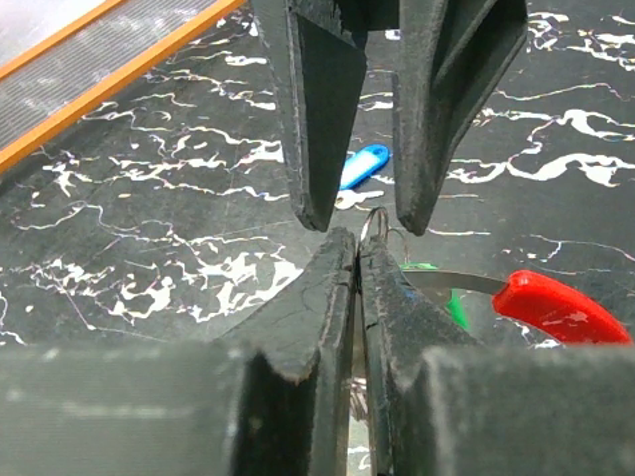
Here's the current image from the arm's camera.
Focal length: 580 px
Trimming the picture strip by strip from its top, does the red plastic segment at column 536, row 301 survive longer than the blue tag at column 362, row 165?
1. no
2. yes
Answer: 2
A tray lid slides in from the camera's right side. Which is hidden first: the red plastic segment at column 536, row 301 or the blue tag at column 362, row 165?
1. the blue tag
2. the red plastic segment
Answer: 2
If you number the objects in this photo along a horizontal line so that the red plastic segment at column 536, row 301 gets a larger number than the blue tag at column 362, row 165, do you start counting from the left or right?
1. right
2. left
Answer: 2
